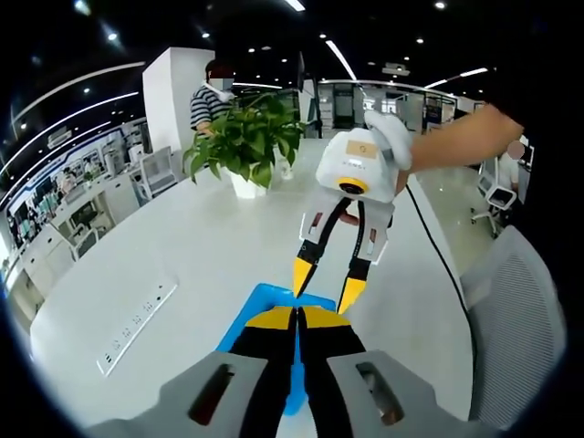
<question>What's the camera's distance to the spot at (x=136, y=250) in inches?</question>
<answer>The camera is 17.3 inches from the spot at (x=136, y=250).</answer>
<question>Which is farther away in this picture, the spot at (x=160, y=138) or the spot at (x=248, y=255)?</question>
<answer>The spot at (x=160, y=138) is further.</answer>
<question>Is the spot at (x=143, y=292) farther from the camera than the spot at (x=393, y=179), or is it the other way around?</question>
<answer>The spot at (x=143, y=292) is deeper.</answer>
<question>In this picture, how far from the camera is the spot at (x=347, y=225) in inches?</question>
<answer>Somewhere near 18.9 inches.</answer>
<question>From where this photo was taken, how far away is the spot at (x=442, y=257) in inches?</question>
<answer>Close to 13.5 inches.</answer>
<question>Please estimate how far the spot at (x=143, y=292) lies from the spot at (x=393, y=179). [inches]</question>
<answer>I get 19.7 inches.</answer>
<question>how far away is the spot at (x=248, y=255) from the spot at (x=442, y=257)
[inches]</question>
<answer>I get 17.5 inches.</answer>
